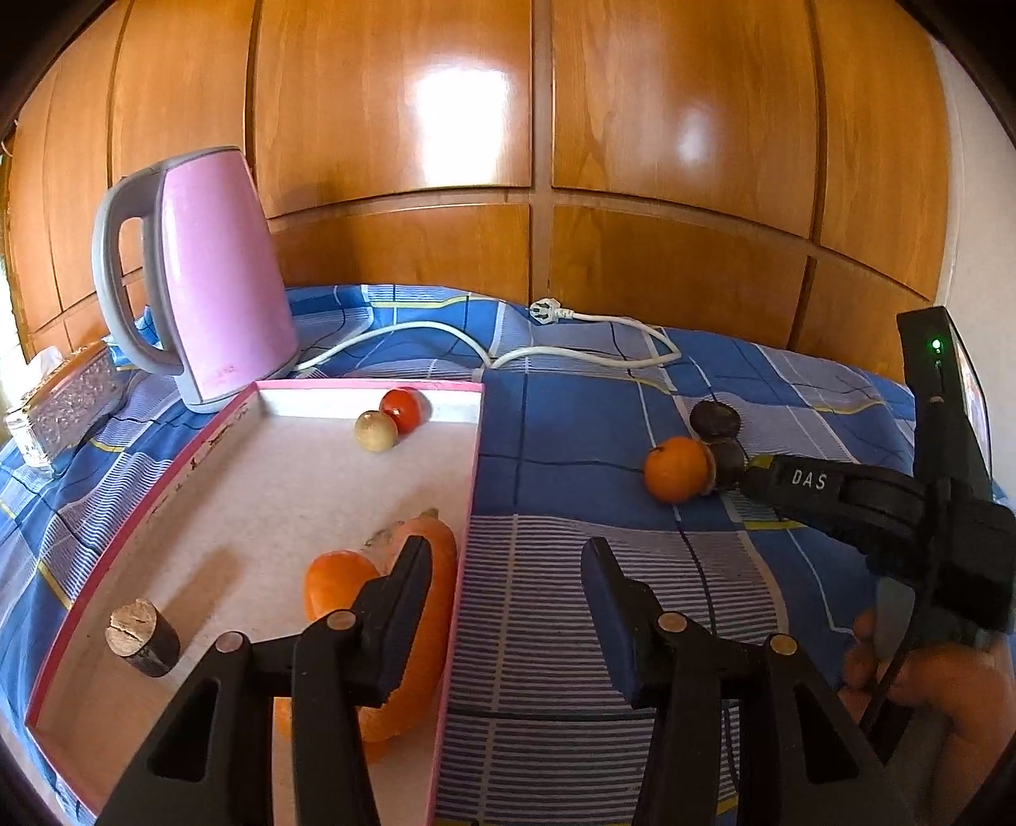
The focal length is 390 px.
- If the red tomato @ (400, 403) should be pushed toward the orange @ (675, 471), do the fingers go on its left or right side in the camera image?
- left
- To bring the orange @ (675, 471) toward the red tomato @ (400, 403), should the gripper drag it rightward in the image?
- no
- Where, right or left, would the tray @ (277, 486) be in a left-right mirrored copy of the picture?
- right
